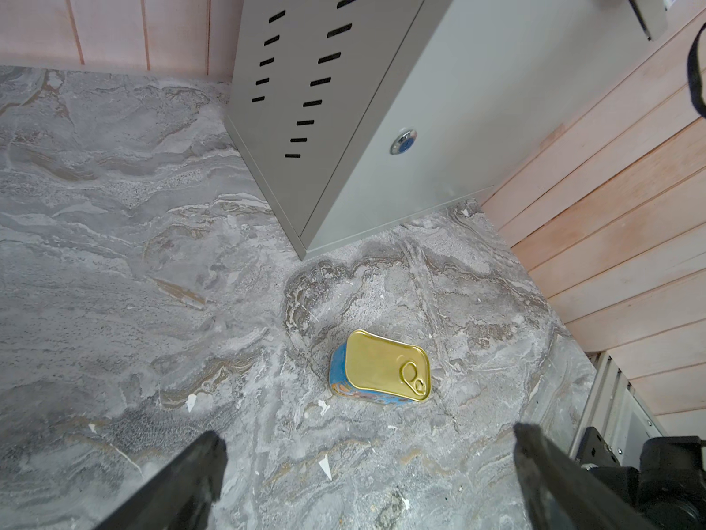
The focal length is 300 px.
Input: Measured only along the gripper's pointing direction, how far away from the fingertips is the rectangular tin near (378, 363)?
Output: around 16.8 cm
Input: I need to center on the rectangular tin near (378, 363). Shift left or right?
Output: right
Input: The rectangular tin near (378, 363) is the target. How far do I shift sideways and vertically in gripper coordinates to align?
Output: right: 1.5 cm; down: 12.2 cm
